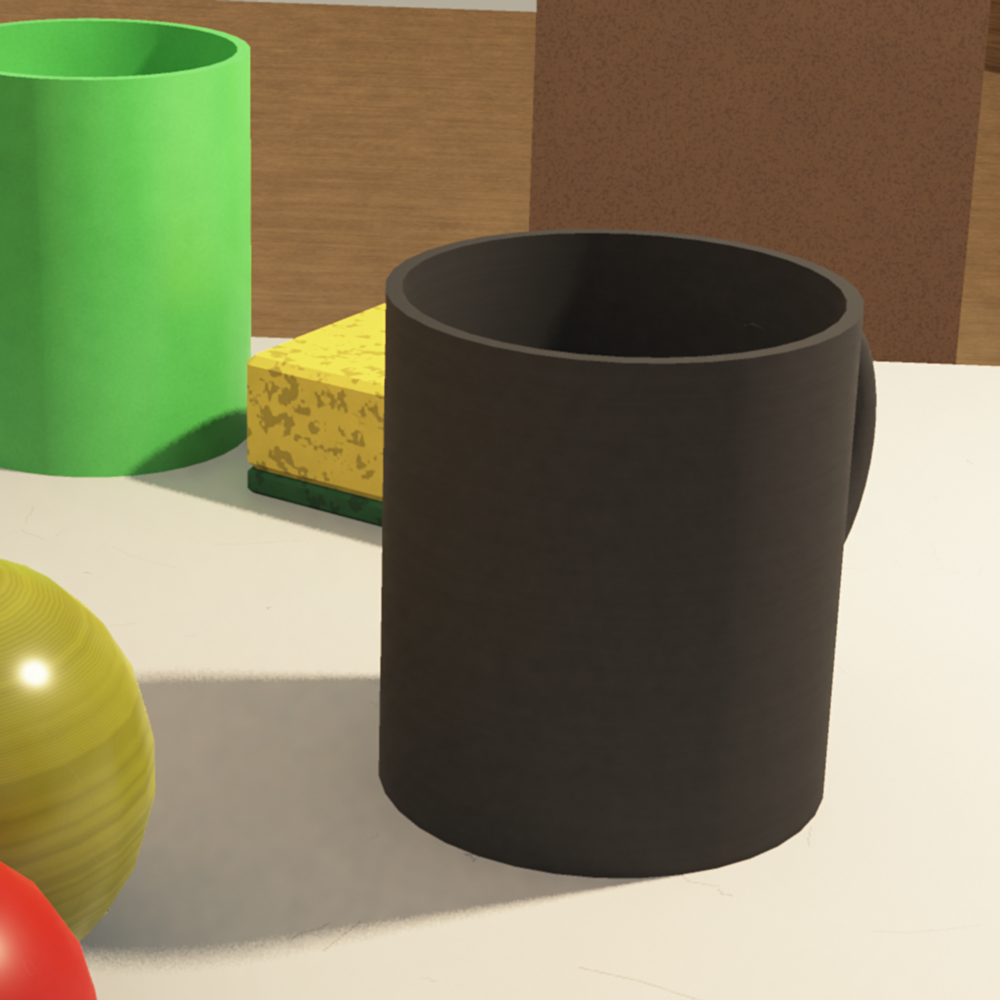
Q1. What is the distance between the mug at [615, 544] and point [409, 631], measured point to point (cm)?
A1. Between the mug at [615, 544] and point [409, 631], the distance is 4.8 centimetres.

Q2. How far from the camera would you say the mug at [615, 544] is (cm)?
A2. The depth at the mug at [615, 544] is 43.1 centimetres.

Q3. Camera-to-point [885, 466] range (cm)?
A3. The depth at point [885, 466] is 65.8 centimetres.

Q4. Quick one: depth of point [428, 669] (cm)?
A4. The distance from the camera to point [428, 669] comes out to 45.6 centimetres.

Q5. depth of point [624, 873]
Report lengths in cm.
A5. In camera coordinates, point [624, 873] has a depth of 45.3 centimetres.

